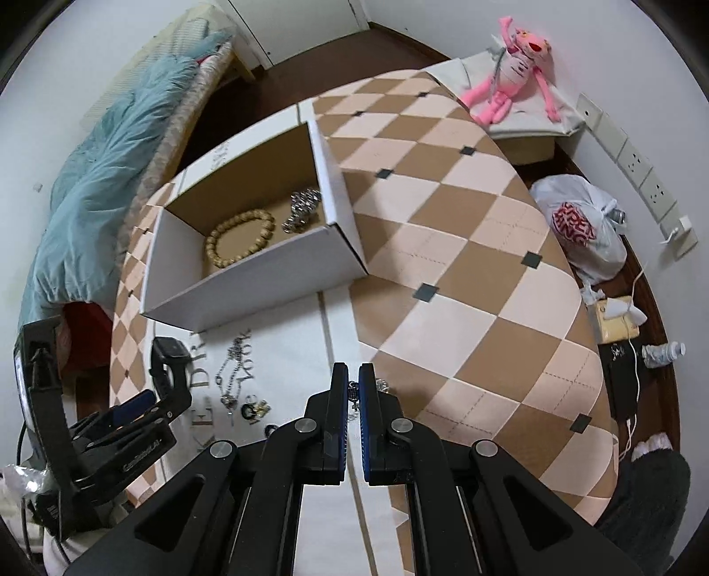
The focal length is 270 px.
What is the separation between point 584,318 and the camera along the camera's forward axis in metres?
0.140

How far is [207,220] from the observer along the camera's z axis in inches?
10.19

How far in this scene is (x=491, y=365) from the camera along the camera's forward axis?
0.511 feet

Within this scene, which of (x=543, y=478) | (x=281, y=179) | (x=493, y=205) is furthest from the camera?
(x=281, y=179)

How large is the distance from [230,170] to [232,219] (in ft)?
0.205

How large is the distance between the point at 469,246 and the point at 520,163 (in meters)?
0.623

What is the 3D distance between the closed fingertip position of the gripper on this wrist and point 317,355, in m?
0.072

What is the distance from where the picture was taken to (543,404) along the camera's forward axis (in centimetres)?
13.5

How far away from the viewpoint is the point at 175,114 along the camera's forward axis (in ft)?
2.032

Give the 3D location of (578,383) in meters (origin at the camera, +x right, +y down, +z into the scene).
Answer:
(0.151, 0.054, 0.129)

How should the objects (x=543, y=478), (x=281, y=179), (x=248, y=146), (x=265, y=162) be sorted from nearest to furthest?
(x=543, y=478), (x=265, y=162), (x=281, y=179), (x=248, y=146)

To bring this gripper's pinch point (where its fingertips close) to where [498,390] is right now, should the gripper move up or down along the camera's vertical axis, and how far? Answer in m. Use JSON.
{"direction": "down", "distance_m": 0.019}

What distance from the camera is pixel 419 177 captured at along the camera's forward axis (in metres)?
0.216

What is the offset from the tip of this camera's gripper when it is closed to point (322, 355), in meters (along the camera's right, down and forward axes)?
(-0.023, 0.002, 0.066)

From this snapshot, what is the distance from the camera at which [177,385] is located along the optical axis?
0.210 m

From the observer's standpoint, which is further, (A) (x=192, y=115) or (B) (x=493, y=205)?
(A) (x=192, y=115)

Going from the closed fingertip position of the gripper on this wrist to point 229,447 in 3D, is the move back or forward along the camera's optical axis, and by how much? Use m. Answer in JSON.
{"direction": "back", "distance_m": 0.070}

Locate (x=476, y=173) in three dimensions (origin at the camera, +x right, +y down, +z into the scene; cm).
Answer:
(10.7, -11.0, 20.0)

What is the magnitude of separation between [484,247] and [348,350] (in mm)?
123

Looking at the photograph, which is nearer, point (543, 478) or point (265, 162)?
point (543, 478)

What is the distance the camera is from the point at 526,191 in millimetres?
182

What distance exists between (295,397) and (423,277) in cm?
12.7

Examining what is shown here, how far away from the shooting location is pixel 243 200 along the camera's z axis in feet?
0.810

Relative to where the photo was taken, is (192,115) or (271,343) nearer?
(271,343)

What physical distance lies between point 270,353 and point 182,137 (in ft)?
2.904

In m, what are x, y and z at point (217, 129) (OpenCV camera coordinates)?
(-0.871, -1.116, 1.352)

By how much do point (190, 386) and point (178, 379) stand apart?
1.6 cm
